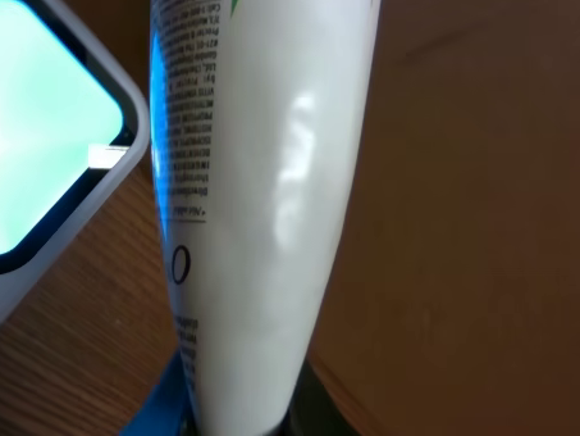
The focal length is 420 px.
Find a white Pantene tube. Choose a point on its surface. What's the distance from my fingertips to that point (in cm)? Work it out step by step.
Where the fingertips would meet: at (237, 356), depth: about 9.5 cm
White Pantene tube: at (263, 37), depth: about 6.2 cm
Forward = object depth - fingertip depth = 6.2 - 9.5 = -3.3 cm
Right of the fingertips: about 0.4 cm
Down from the fingertips: about -5.9 cm
Distance = sqrt(forward^2 + right^2 + down^2) = sqrt((-3.3)^2 + 0.4^2 + (-5.9)^2) = 6.8 cm
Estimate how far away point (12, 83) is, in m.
0.14
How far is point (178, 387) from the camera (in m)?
0.07
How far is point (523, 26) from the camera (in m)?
0.17
